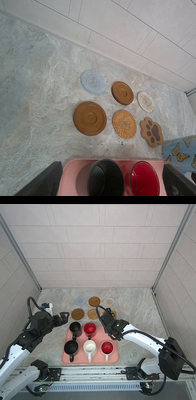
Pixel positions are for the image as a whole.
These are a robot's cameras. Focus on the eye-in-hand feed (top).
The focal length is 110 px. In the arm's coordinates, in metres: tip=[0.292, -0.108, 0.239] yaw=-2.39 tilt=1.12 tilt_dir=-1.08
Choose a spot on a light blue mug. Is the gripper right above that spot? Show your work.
Light blue mug: pixel (186, 152)
Going straight down, the gripper lands at: (66, 178)
Offset right in the picture ≈ 0.256 m
Offset up in the picture ≈ 0.047 m
Picture right, in the arm's axes = (cos(yaw), sin(yaw)) = (cos(-2.39), sin(-2.39)) = (-0.731, -0.683)
Picture up, in the arm's axes = (-sin(yaw), cos(yaw)) = (0.683, -0.731)
Move = offset right × picture right + offset up × picture up = 0.256 × (-0.731, -0.683) + 0.047 × (0.683, -0.731) = (-0.155, -0.209) m
Goal = tip + move = (0.292, -0.108) + (-0.155, -0.209) = (0.137, -0.317) m
Distance to move = √((-0.155)² + (-0.209)²) = 0.260 m
Lined up (within 0.02 m)? 0.260 ≥ 0.02, so no
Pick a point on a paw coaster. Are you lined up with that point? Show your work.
Paw coaster: pixel (152, 131)
Going straight down, the gripper lands at: (66, 178)
Offset right in the picture ≈ 0.310 m
Offset up in the picture ≈ 0.158 m
Picture right, in the arm's axes = (cos(yaw), sin(yaw)) = (cos(-2.39), sin(-2.39)) = (-0.731, -0.683)
Picture up, in the arm's axes = (-sin(yaw), cos(yaw)) = (0.683, -0.731)
Move = offset right × picture right + offset up × picture up = 0.310 × (-0.731, -0.683) + 0.158 × (0.683, -0.731) = (-0.119, -0.327) m
Goal = tip + move = (0.292, -0.108) + (-0.119, -0.327) = (0.173, -0.435) m
Distance to move = √((-0.119)² + (-0.327)²) = 0.348 m
Lined up (within 0.02 m)? 0.348 ≥ 0.02, so no
